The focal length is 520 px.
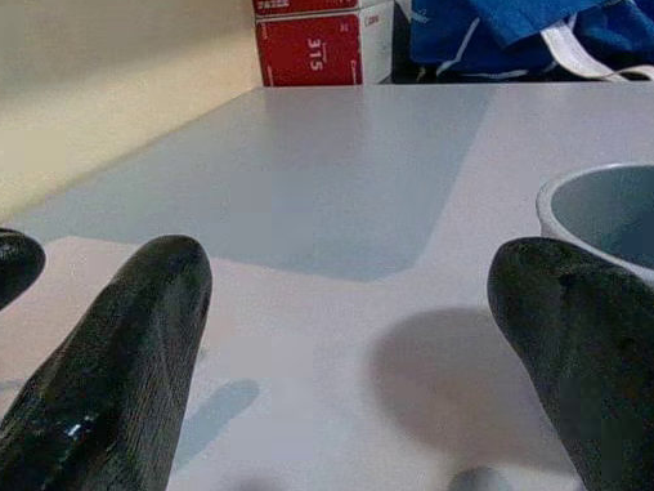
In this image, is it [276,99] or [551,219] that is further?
[276,99]

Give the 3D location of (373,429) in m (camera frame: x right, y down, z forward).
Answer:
(0.017, 0.067, 0.194)

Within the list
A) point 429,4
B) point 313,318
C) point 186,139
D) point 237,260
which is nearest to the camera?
point 313,318

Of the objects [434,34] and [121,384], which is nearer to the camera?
[121,384]

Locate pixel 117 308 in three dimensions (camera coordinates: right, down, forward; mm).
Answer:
(-29, 9, 71)

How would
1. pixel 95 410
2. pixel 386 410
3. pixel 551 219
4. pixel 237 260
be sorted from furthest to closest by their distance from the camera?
pixel 237 260, pixel 386 410, pixel 551 219, pixel 95 410

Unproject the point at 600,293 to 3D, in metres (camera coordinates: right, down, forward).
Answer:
(0.038, 0.007, 0.075)

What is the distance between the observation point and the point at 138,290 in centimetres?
7.6

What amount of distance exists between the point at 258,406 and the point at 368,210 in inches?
7.25

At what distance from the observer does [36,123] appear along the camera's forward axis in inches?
18.07

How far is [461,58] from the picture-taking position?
742 millimetres

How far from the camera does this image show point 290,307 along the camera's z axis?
0.878 feet

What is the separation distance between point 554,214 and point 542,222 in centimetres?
2.0

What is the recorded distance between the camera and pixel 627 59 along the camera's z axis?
0.68m

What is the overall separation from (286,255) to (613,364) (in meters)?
0.26

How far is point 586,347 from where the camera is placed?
7.6 cm

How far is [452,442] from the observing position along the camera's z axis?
186 mm

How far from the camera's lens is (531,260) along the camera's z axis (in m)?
0.09

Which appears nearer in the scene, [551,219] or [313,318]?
[551,219]

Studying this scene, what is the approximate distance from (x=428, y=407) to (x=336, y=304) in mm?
80

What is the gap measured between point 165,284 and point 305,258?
0.758ft

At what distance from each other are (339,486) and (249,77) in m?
0.68

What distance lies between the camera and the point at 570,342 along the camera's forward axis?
8.0 cm
